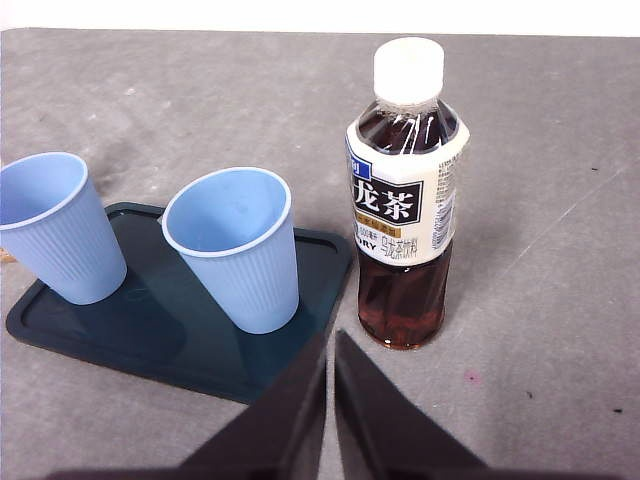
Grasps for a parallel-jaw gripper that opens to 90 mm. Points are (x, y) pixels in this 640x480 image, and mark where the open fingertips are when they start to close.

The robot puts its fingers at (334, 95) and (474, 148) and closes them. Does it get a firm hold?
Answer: Yes

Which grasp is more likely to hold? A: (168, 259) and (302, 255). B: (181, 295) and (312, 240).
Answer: A

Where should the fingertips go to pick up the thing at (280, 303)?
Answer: [[173, 260], [299, 215]]

